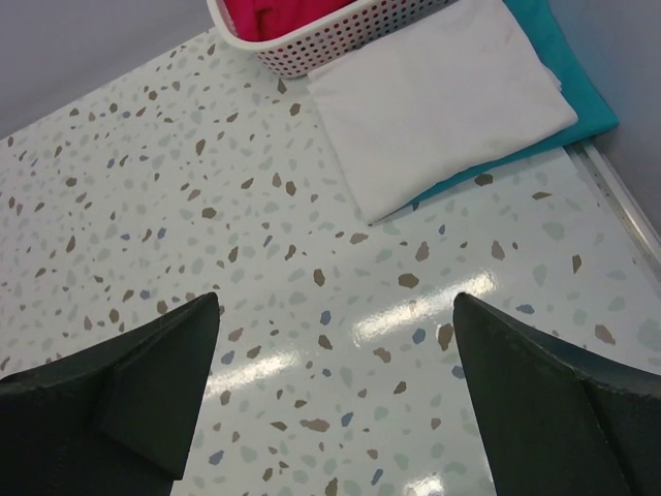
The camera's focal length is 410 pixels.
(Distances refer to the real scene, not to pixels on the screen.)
> how far apart pixel [264, 368] and pixel [119, 34]
No need to be exact. Say it as you would aloud.
Five hundred fifty-three millimetres.
> quick check: pixel [264, 368] or pixel [547, 343] closer to cam?
Pixel [547, 343].
> Give the depth of pixel [518, 184] relative to the camera. No need to be exact. Say it as you would aloud.
Four hundred twenty-one millimetres.
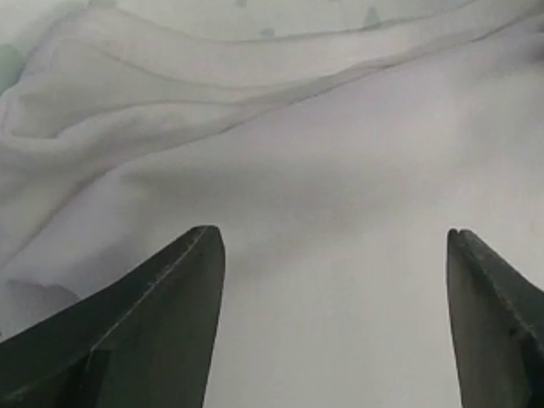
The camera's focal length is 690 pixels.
> how far apart pixel [266, 153] and pixel [400, 139]
No need to be exact. Say it as you would aloud.
Fifty-three millimetres.
> quick check: pixel [273, 271] or pixel [41, 231] closer to cam?
Pixel [41, 231].
> Give the depth of pixel [122, 204] relative to the camera. No need to be exact. Say it as you would aloud.
One hundred ninety-three millimetres.
